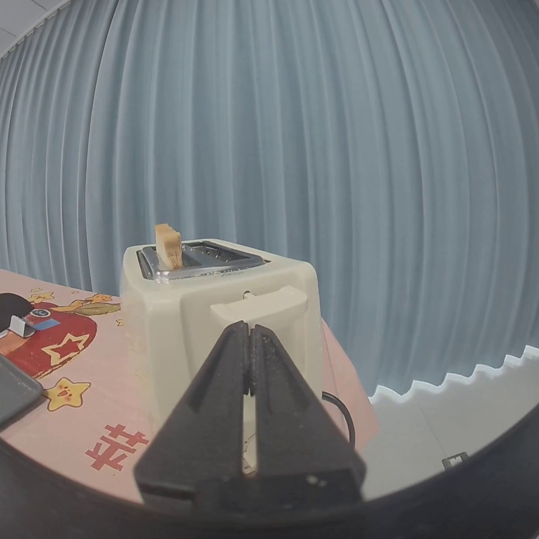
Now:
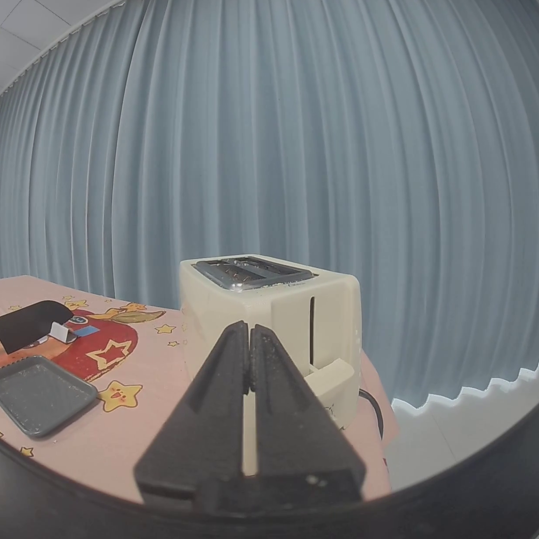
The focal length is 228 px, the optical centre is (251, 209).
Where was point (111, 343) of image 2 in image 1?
[68, 337]
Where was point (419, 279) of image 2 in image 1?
[401, 265]
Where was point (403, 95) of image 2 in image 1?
[386, 76]
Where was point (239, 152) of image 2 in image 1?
[214, 134]
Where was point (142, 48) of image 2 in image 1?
[116, 30]
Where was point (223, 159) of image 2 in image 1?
[197, 142]
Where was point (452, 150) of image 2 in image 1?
[436, 133]
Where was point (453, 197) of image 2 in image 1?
[437, 181]
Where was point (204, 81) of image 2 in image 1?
[179, 62]
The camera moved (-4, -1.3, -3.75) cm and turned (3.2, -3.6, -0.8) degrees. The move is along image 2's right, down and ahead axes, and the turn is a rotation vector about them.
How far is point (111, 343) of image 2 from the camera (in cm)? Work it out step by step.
Match in image 1: (68, 337)
Lens distortion: too large to triangulate
Depth ≈ 32.7 cm
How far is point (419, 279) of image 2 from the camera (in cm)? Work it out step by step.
Match in image 1: (401, 265)
Lens distortion: too large to triangulate
Depth ≈ 80.3 cm
